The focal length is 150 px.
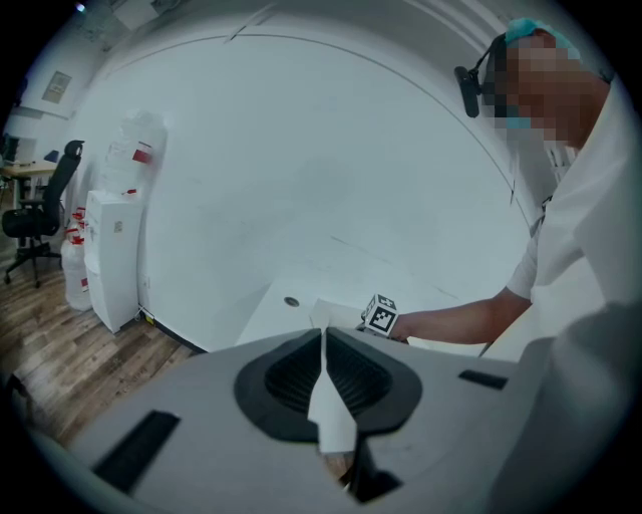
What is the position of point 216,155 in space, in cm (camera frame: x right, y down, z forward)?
(-48.0, -46.0, 53.1)

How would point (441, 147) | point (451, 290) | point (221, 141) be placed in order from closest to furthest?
point (221, 141) < point (441, 147) < point (451, 290)

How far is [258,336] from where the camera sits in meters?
0.345

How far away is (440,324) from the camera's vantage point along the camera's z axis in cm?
28.2

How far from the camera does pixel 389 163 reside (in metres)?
0.596

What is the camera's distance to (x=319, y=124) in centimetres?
54.6

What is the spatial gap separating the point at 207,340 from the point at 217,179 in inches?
34.43

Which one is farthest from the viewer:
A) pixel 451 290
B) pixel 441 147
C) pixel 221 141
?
pixel 451 290

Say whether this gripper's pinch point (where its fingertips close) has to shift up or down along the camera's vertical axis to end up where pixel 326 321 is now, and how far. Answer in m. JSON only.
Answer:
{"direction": "down", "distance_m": 0.148}

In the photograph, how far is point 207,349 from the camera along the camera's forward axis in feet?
2.286

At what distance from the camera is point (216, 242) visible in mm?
612

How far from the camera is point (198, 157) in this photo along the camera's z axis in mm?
517

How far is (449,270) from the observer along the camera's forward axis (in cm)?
72.1

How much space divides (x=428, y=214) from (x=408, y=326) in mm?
596

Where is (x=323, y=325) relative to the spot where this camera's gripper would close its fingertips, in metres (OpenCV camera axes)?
(-0.002, 0.163, 0.333)

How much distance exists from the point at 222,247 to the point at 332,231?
1.659 ft

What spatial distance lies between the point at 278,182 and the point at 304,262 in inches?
14.35

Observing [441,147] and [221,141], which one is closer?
[221,141]

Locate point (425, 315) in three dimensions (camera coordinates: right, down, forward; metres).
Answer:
(0.257, 0.148, 0.317)

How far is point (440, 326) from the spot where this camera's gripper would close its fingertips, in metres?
0.338

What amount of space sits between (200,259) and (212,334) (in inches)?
17.17

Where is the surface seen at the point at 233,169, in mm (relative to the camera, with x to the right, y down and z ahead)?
(-389, -382, 556)

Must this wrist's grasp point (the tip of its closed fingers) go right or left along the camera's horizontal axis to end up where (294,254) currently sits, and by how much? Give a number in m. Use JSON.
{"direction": "left", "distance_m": 0.127}

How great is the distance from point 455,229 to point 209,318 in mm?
1443

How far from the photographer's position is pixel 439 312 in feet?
0.986

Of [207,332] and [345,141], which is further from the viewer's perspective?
[207,332]

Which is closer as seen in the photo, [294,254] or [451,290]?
[294,254]
